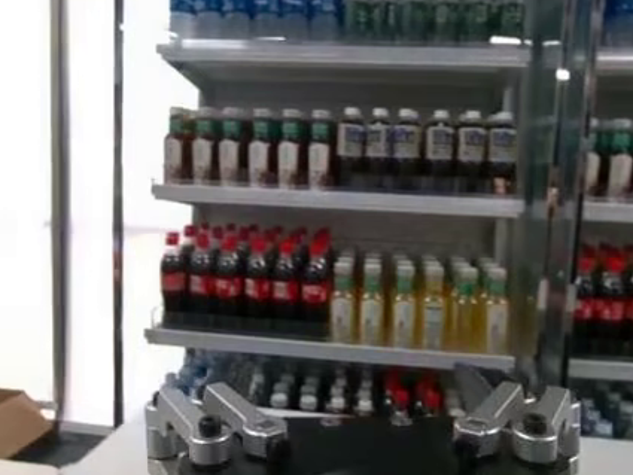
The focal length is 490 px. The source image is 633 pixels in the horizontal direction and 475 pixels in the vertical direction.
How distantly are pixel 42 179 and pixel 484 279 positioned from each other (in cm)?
171.0

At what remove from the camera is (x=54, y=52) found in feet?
6.122

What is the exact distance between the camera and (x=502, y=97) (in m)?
1.253

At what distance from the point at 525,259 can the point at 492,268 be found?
0.092 m

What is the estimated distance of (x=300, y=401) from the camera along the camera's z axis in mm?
1251

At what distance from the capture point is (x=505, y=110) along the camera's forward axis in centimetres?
123.0

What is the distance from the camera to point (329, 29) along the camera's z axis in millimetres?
1212

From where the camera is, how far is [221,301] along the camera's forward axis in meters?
1.208

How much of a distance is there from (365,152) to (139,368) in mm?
1195

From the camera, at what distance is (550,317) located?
39.83 inches

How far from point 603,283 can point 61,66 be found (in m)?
1.942

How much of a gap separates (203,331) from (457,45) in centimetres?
91.0

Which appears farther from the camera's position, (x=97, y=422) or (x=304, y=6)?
(x=97, y=422)

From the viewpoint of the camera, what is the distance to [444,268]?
1.259 metres

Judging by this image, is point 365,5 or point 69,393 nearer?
point 365,5

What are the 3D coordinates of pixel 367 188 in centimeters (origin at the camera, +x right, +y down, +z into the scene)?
(12.3, -11.7, 118.6)

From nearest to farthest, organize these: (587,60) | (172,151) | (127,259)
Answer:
(587,60) → (172,151) → (127,259)

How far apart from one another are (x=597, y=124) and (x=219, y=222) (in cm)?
106.4

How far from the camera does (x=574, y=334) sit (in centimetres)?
111.7

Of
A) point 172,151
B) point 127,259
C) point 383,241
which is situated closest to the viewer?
point 172,151

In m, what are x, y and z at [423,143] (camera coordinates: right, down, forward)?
(0.259, -0.225, 1.185)

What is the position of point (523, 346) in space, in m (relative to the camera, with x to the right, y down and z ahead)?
(0.460, 0.241, 1.071)

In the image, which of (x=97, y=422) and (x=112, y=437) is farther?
(x=97, y=422)
